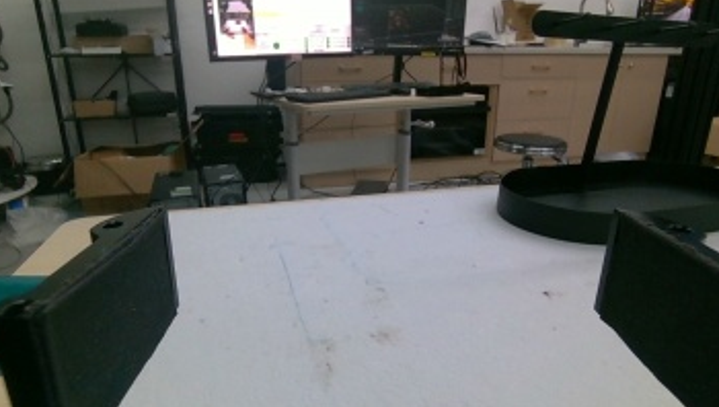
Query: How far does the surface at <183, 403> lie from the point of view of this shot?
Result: 213 mm
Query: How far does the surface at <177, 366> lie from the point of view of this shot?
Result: 238 mm
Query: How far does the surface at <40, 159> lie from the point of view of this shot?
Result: 2794 mm
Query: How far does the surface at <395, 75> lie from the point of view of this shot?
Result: 2180 mm
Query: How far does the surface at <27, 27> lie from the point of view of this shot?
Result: 2688 mm
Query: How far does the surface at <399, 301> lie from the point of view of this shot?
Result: 306 mm
